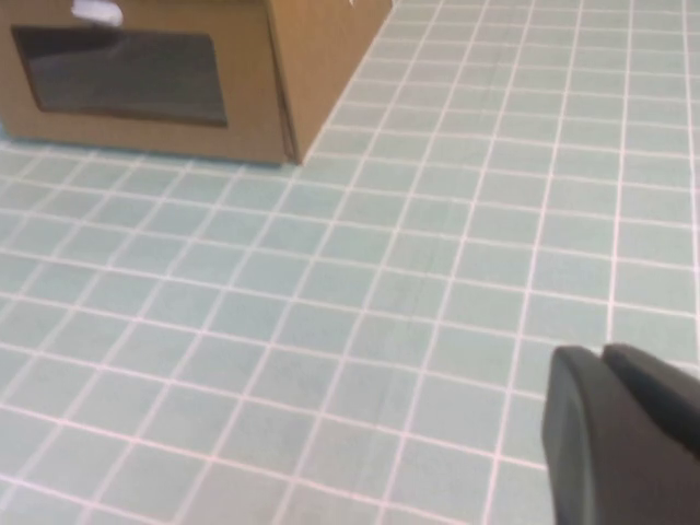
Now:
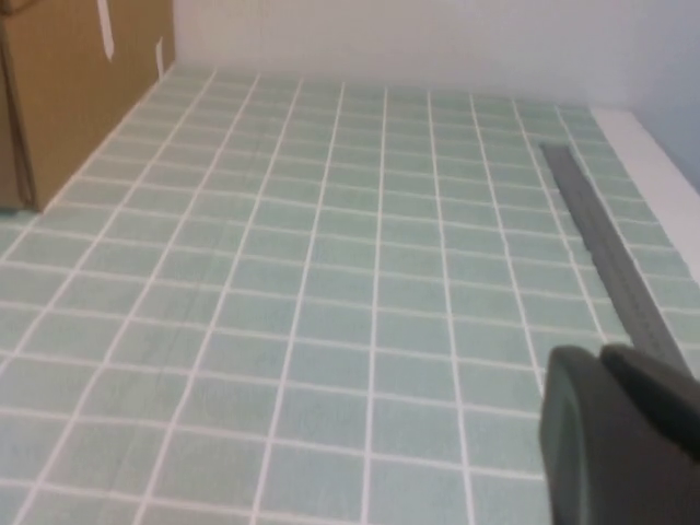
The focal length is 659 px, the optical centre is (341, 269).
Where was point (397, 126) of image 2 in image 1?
[646, 38]
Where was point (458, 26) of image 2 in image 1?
out of view
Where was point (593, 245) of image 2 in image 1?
out of view
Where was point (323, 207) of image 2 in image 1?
[560, 145]
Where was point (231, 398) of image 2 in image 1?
[472, 348]
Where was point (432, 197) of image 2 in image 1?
[683, 127]
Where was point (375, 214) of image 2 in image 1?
[617, 151]
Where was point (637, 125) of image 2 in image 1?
out of view
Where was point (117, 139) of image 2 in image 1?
[358, 82]
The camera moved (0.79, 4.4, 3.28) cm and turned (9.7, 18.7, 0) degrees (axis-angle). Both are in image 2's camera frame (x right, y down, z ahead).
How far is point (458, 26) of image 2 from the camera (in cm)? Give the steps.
In image 1: out of view, so can't triangulate
Depth: about 71.4 cm
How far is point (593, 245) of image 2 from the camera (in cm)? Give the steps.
In image 1: out of view, so can't triangulate
Depth: about 51.5 cm
